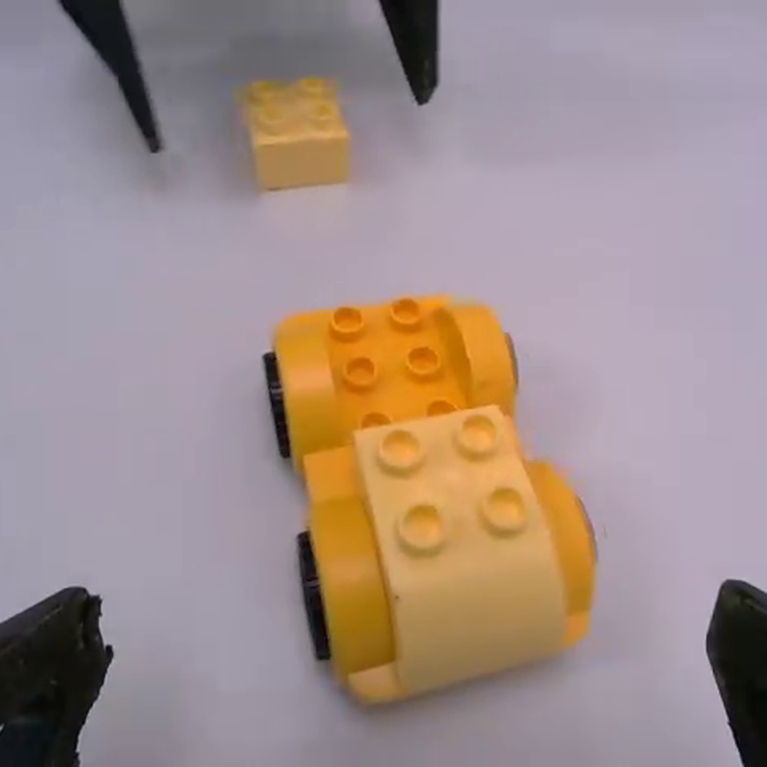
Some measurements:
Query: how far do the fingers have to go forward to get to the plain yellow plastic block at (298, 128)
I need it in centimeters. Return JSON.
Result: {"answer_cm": 15.8}
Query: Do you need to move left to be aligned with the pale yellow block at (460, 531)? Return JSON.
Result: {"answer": false}
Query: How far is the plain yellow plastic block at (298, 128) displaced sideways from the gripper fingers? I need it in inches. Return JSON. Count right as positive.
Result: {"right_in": -1.4}
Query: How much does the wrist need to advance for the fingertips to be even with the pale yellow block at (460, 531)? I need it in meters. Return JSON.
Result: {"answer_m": 0.022}
